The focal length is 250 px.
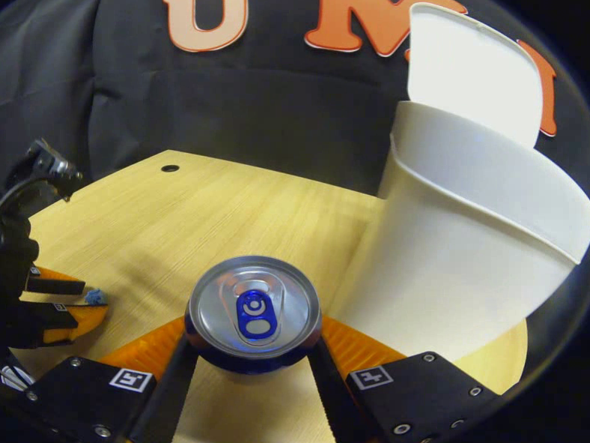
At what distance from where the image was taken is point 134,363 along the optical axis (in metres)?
0.07

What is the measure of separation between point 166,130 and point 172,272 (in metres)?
0.56

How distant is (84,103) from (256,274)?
2.473 feet

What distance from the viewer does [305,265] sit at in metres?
0.36

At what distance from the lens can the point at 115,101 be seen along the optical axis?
1.544 feet

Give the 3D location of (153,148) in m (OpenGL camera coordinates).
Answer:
(-0.439, 0.267, -0.627)

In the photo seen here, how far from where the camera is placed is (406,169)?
128 millimetres

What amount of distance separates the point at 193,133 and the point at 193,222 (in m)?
0.40

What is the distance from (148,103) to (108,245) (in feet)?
1.68

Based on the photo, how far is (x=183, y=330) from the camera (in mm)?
110

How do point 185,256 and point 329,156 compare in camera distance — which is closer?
point 185,256

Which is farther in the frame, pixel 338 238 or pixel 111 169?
pixel 111 169

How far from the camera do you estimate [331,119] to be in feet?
1.63

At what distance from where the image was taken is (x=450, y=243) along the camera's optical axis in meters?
0.12

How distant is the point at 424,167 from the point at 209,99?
0.60 m

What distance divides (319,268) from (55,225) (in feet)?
1.73

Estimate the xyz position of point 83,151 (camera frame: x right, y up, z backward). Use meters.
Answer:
(-0.581, 0.225, -0.448)

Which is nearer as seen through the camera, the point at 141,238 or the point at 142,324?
the point at 142,324

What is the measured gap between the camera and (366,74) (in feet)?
1.29

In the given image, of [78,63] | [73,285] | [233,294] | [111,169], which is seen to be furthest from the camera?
[111,169]

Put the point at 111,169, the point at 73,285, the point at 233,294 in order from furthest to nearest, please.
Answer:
the point at 111,169, the point at 73,285, the point at 233,294

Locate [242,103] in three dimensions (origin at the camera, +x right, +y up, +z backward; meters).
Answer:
(-0.116, 0.335, -0.520)

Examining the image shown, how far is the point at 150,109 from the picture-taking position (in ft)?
1.78
